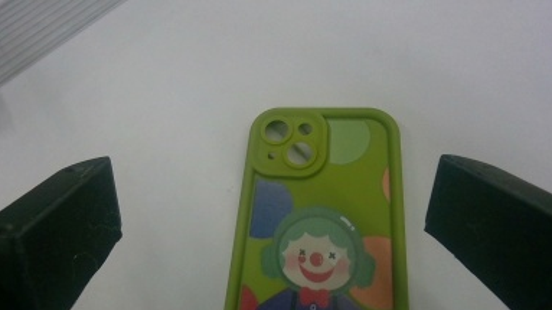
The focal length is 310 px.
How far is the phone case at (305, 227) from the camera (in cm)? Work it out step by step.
Physical size ~ 7.4 cm
Endpoints: (237, 227), (402, 227)
Size in pixels = 402 - 237 = 165 px
Depth = focal length * physical size / size in pixels = 310 * 7.4 / 165 = 13.9 cm
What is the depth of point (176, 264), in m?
0.160
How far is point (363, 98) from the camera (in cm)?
17.7
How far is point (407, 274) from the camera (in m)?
0.130
